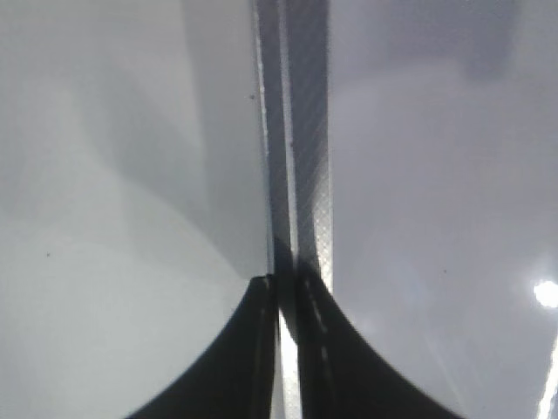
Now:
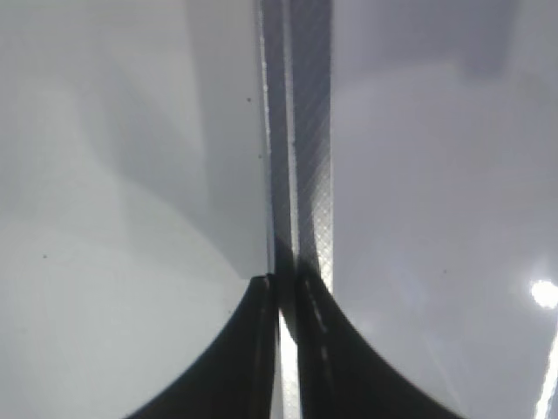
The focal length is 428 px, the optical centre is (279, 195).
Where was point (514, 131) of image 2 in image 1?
[520, 142]
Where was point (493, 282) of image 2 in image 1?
[498, 292]
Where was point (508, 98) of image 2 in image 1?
[514, 109]
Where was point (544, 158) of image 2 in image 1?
[550, 168]
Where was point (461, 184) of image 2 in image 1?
[467, 194]
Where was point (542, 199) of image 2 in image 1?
[548, 209]
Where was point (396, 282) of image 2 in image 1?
[401, 292]
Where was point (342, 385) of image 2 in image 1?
on the gripper
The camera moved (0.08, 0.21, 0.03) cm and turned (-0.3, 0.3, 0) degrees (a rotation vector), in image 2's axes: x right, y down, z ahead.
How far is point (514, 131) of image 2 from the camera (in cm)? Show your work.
In image 1: (520, 142)
Lens distortion: small
With the camera's turn undone = (520, 142) rotated by (0.3, -0.3, 0) degrees = (517, 140)
Disparity in y = 140 − 131 = 9 px, too small to triangulate
Estimated depth ≈ 11.0 cm
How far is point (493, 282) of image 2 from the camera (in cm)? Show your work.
In image 1: (498, 292)
Lens distortion: small
With the camera's turn undone = (498, 292) rotated by (0.3, -0.3, 0) degrees = (495, 289)
Disparity in y = 289 − 282 = 7 px, too small to triangulate
Estimated depth ≈ 12.9 cm
